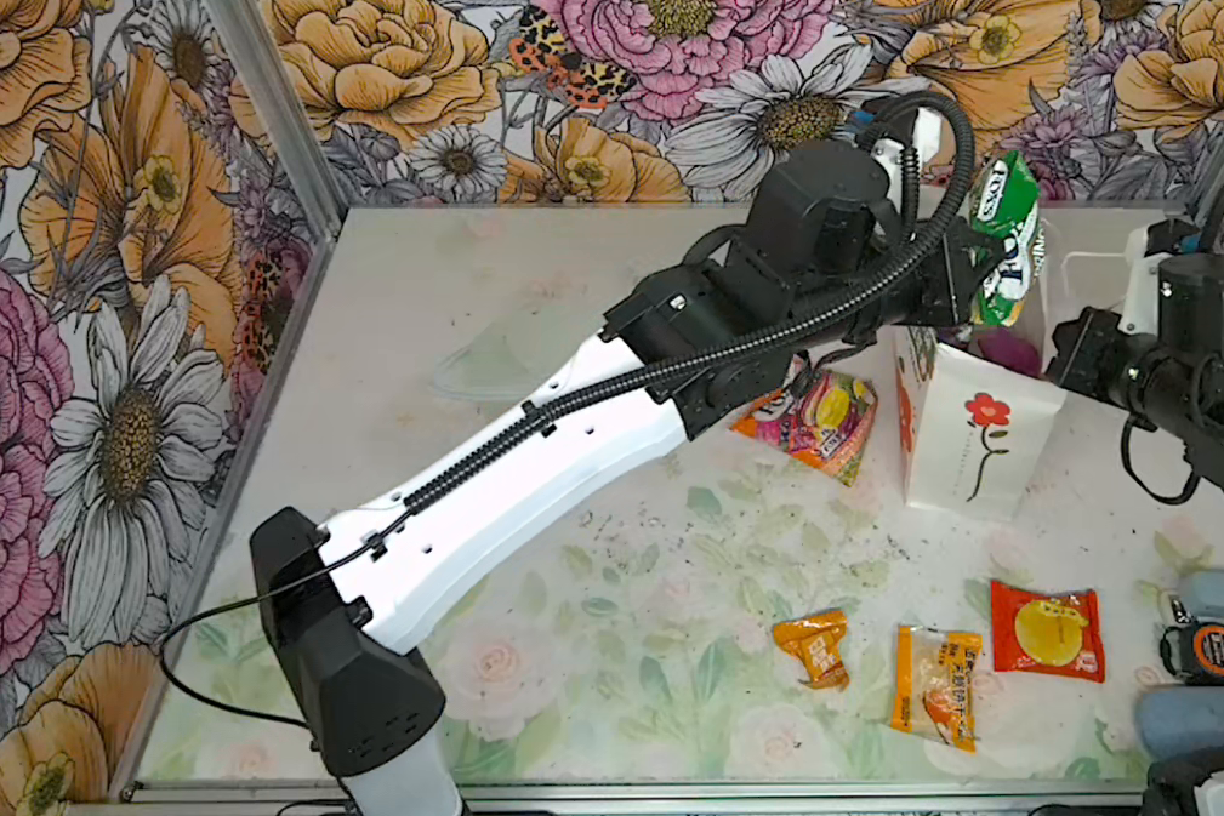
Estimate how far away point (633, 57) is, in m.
1.089
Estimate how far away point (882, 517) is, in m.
0.954
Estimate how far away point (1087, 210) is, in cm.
128.2
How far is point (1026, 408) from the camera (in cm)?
76.6
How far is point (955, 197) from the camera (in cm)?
45.7
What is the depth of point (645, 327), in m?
0.496
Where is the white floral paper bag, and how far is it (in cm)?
(972, 427), 82.0 cm
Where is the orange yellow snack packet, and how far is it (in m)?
(934, 673), 0.836 m
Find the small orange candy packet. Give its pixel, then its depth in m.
(814, 639), 0.854 m
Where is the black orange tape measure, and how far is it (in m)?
(1207, 654), 0.834 m
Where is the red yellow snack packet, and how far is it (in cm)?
(1059, 634), 86.3 cm
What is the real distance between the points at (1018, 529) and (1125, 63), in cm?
57.1
